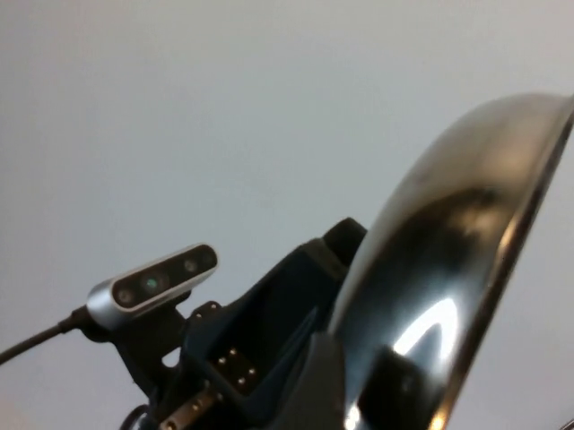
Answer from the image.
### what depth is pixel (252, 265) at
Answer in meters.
about 0.658m

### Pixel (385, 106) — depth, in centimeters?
about 58.5cm

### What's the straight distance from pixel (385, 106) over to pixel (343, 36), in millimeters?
about 85mm

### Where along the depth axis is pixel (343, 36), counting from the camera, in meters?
about 0.573m

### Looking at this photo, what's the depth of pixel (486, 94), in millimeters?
about 568mm

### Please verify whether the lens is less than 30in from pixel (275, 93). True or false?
true

